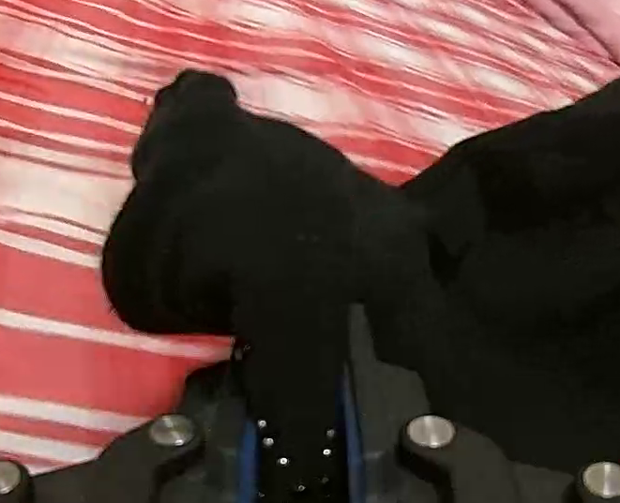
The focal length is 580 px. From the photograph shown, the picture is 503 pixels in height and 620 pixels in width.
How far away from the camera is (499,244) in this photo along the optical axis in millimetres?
204

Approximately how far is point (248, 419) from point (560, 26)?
4.964ft

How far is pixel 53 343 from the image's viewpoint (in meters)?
0.210

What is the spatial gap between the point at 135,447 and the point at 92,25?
0.412 metres

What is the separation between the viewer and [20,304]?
21.3 cm

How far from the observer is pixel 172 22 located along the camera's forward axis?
1.528ft

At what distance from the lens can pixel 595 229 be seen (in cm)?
21.6

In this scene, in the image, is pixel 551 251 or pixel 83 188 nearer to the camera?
pixel 551 251

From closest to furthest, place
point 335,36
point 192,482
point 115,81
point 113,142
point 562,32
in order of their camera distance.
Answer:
point 192,482, point 113,142, point 115,81, point 335,36, point 562,32

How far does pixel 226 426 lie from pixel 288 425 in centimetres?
1.5

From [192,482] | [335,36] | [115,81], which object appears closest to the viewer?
[192,482]

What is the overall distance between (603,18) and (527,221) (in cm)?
134.9

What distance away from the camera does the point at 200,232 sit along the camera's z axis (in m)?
0.128

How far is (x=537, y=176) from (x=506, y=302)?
0.183ft

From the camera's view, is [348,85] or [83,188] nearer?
[83,188]

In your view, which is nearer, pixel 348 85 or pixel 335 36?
pixel 348 85

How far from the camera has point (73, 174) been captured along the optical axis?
0.283 meters

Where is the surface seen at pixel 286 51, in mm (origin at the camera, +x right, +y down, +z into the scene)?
(-22, -184, 507)

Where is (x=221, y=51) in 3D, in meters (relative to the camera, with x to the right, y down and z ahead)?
(-0.075, -0.167, 0.458)

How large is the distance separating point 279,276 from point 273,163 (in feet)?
0.103

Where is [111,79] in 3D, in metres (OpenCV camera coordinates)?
(-0.137, -0.116, 0.364)

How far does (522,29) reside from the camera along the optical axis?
3.634ft

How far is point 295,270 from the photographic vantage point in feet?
0.444
